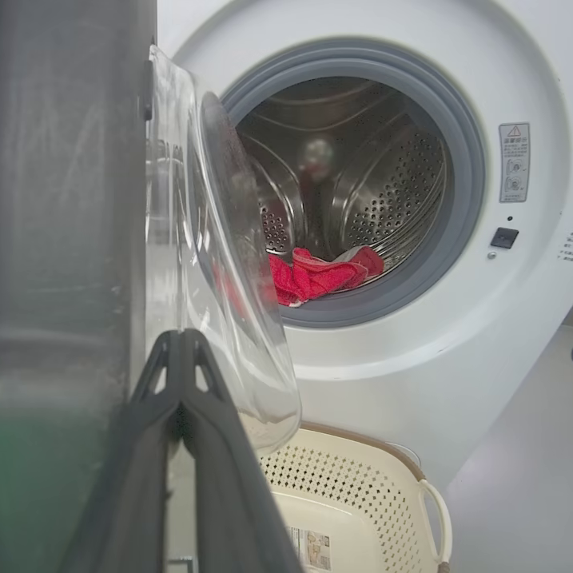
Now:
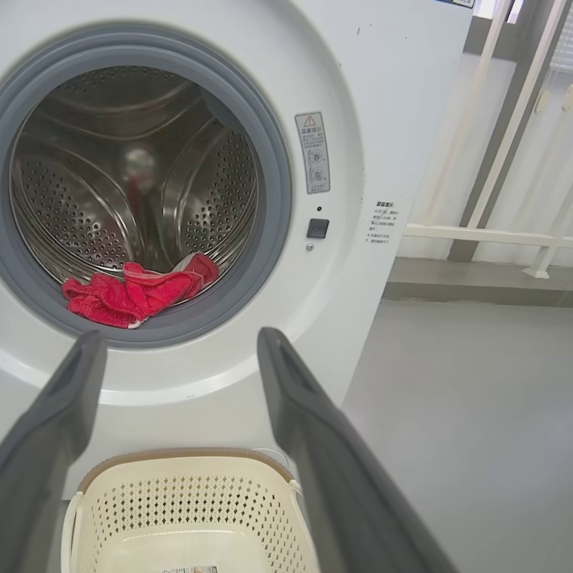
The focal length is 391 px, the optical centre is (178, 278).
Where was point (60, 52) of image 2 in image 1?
[282, 63]
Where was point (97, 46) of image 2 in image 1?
[314, 58]
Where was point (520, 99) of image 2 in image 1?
out of view
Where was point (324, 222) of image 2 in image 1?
[513, 232]
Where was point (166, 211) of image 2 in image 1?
[336, 201]
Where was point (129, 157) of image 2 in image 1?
[309, 147]
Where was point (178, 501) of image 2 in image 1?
[306, 467]
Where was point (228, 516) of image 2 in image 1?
[348, 498]
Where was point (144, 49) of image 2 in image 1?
[357, 61]
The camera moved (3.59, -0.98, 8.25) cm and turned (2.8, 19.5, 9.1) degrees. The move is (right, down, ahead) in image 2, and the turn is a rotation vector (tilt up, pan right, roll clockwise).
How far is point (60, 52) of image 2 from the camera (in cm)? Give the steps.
In image 1: (282, 63)
Lens distortion: too large to triangulate
Depth ≈ 33.4 cm
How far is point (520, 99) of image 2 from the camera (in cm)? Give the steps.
In image 1: out of view, so can't triangulate
Depth ≈ 123.8 cm
